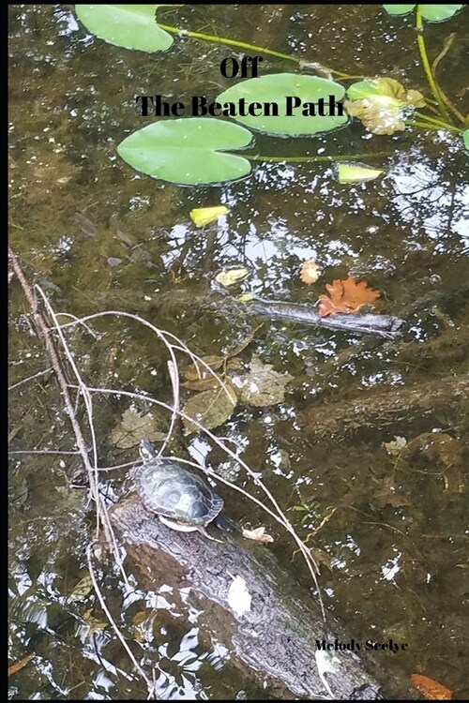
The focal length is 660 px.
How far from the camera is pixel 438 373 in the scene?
7.29 ft

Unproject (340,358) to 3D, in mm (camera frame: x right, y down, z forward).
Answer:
(365, 24, 2256)

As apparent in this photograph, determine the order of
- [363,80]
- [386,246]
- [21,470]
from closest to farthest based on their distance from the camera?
[21,470]
[386,246]
[363,80]

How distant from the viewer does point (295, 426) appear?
2141 mm

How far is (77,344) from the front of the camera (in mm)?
2318

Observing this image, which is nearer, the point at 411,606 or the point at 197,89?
the point at 411,606

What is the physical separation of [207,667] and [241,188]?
5.74ft

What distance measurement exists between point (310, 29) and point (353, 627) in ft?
8.90

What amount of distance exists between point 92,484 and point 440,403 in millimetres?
1138

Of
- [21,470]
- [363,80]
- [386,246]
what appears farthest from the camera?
[363,80]

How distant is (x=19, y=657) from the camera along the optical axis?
177 centimetres

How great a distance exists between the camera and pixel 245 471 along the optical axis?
206cm

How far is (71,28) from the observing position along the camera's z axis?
3270mm

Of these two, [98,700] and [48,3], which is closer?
[98,700]

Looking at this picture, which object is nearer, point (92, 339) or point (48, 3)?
point (92, 339)

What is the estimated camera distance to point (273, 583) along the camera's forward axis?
1776 millimetres

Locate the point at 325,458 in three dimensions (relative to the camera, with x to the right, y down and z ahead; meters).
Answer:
(0.29, 0.34, 2.09)

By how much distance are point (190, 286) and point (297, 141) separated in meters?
0.83

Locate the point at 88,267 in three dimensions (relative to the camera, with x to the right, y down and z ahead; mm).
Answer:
(-555, -319, 2502)

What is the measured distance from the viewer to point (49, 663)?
5.79 ft

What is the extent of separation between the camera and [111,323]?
7.74 feet

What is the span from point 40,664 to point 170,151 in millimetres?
1806

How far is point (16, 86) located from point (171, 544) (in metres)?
2.31
